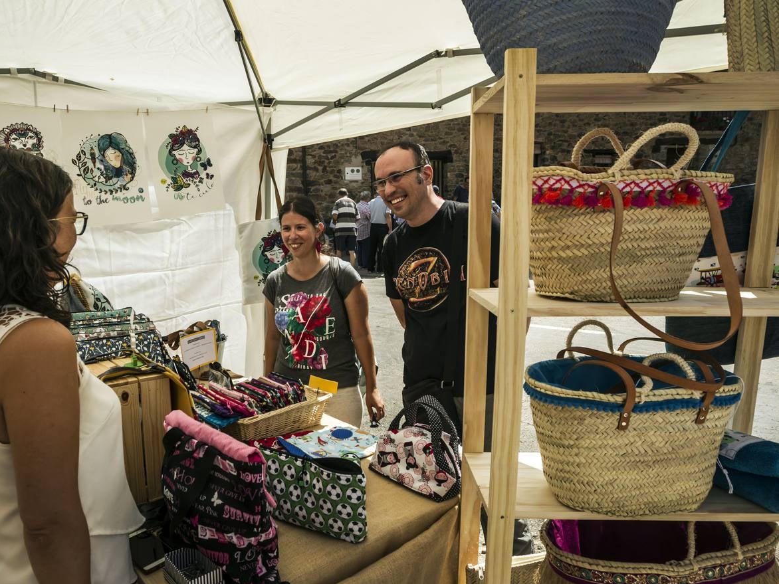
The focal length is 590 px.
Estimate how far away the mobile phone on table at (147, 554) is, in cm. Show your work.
Endpoints: (146, 529), (146, 573)
Physical size ≈ 10.6 cm
Apparent size = 573 − 529 = 44 px
Distance from the camera = focal length × physical size ÷ apparent size = 590 × 10.6 ÷ 44 = 142.1 cm
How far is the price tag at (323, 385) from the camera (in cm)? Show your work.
Endpoints: (308, 381), (337, 389)
Physical size ≈ 12.1 cm
Apparent size = √((337 − 308)² + (389 − 381)²) = 30 px
Distance from the camera = focal length × physical size ÷ apparent size = 590 × 12.1 ÷ 30 = 238.0 cm
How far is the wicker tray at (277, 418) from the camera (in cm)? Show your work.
Endpoints: (239, 440), (331, 394)
Physical size ≈ 33.8 cm
Apparent size = √((331 − 239)² + (440 − 394)²) = 103 px
Distance from the camera = focal length × physical size ÷ apparent size = 590 × 33.8 ÷ 103 = 193.6 cm
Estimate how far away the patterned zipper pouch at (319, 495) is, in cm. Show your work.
Endpoints: (267, 487), (366, 487)
Physical size ≈ 24.7 cm
Apparent size = 366 − 267 = 99 px
Distance from the camera = focal length × physical size ÷ apparent size = 590 × 24.7 ÷ 99 = 147.2 cm
